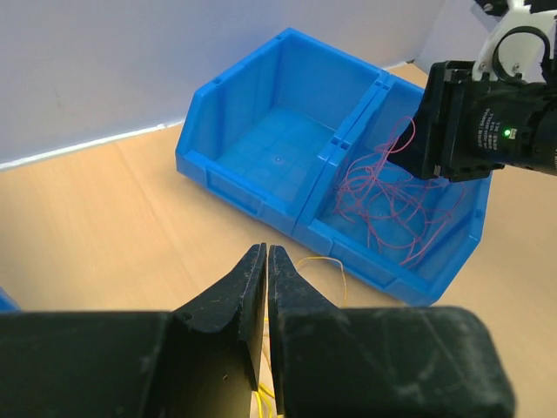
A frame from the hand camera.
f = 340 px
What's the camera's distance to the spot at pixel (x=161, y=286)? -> around 33.2 centimeters
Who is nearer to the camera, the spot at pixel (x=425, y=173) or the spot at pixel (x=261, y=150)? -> the spot at pixel (x=425, y=173)
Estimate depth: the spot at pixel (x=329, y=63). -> around 44.7 centimeters
